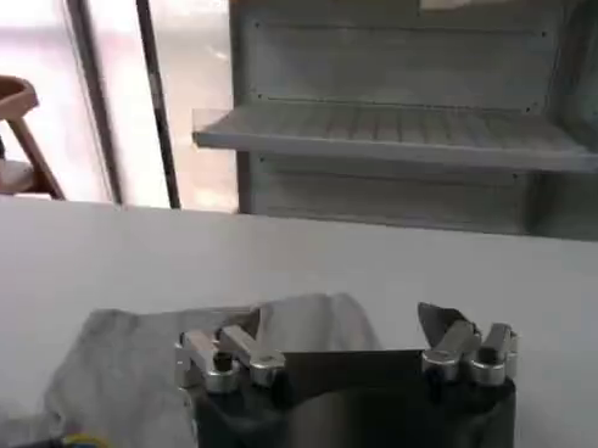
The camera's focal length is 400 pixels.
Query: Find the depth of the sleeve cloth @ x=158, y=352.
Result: 231 mm
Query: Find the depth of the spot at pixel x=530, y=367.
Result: 216 mm
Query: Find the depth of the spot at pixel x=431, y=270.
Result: 301 mm
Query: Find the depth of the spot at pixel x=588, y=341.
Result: 230 mm
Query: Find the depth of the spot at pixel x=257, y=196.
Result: 1348 mm
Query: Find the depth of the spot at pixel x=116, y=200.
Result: 1850 mm
